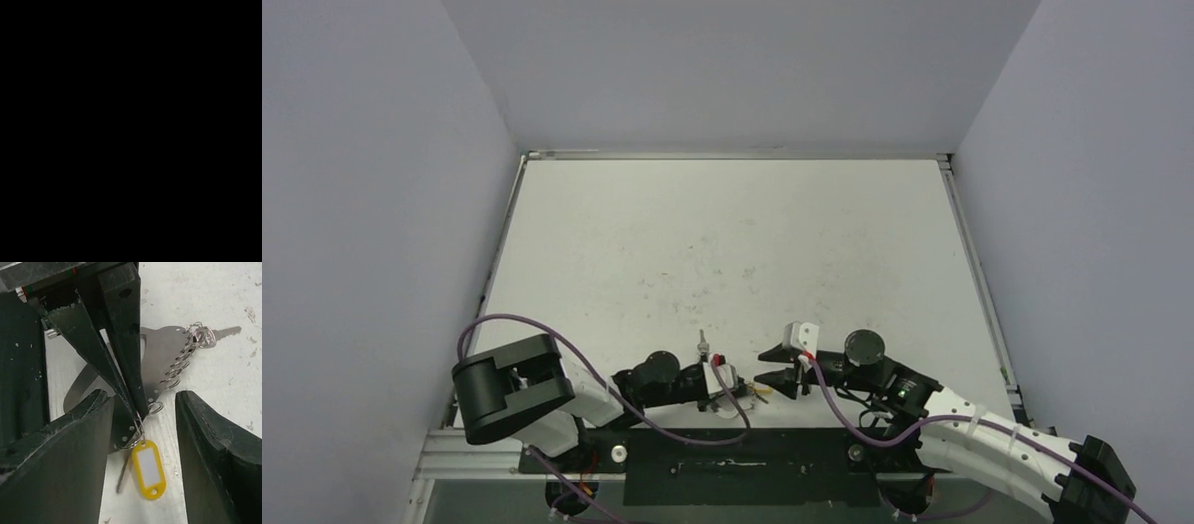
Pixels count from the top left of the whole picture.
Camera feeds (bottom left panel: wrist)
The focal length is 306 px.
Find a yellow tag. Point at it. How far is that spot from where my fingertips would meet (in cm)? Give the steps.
Where the fingertips would meet: at (142, 395), depth ≈ 14.9 cm
Yellow tag: at (148, 468), depth ≈ 25.3 cm
Ahead = object depth - fingertip depth = 25.3 - 14.9 = 10.4 cm
Right of the fingertips ≈ 0.3 cm
Down from the fingertips ≈ 7.3 cm
Total distance = √(ahead² + right² + down²) = √(10.4² + 0.3² + 7.3²) = 12.7 cm
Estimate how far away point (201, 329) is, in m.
0.327
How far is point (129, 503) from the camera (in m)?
0.246
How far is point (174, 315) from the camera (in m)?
0.337
